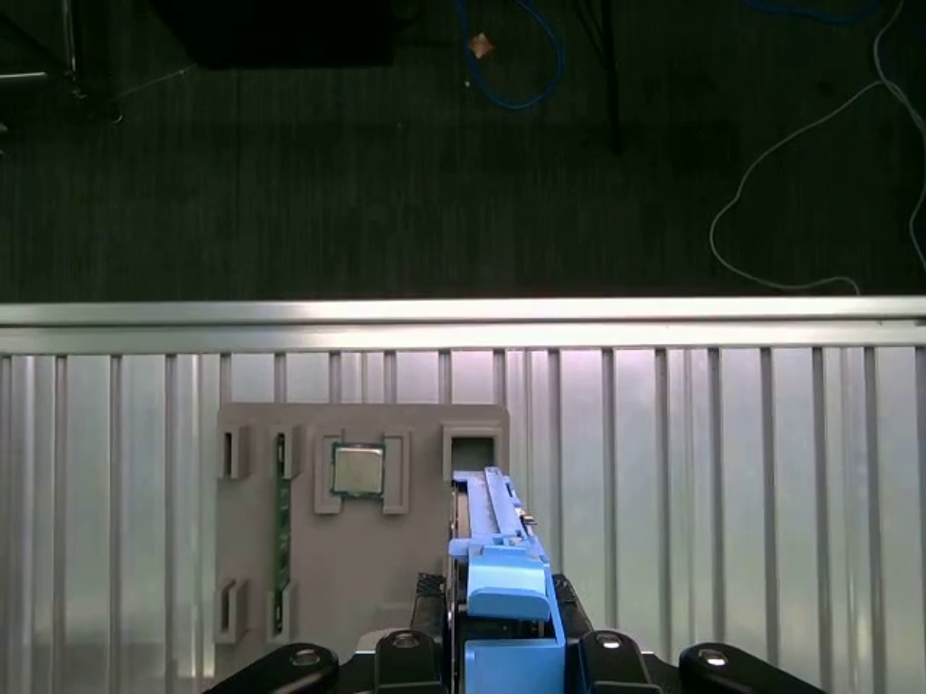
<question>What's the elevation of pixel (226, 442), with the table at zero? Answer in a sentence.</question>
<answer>Relative to the table, the height of pixel (226, 442) is 1.1 inches.</answer>
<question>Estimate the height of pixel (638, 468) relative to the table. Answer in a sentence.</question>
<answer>Relative to the table, the height of pixel (638, 468) is 0.0 inches.</answer>
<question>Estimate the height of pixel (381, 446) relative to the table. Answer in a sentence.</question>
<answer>Relative to the table, the height of pixel (381, 446) is 0.7 inches.</answer>
